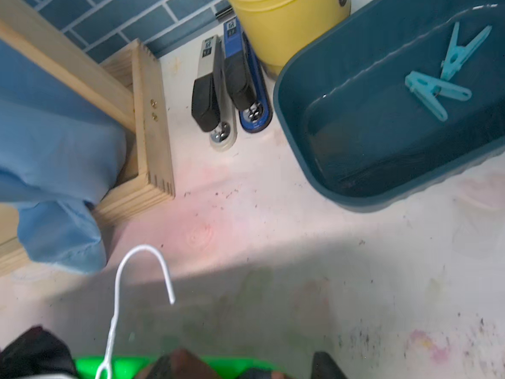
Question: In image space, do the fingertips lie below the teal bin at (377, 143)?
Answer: Yes.

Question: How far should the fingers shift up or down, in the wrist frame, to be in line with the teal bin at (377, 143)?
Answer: Up by 0.6 cm.

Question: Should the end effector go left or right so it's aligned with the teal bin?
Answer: Right.

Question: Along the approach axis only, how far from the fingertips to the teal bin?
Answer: 22.6 cm.

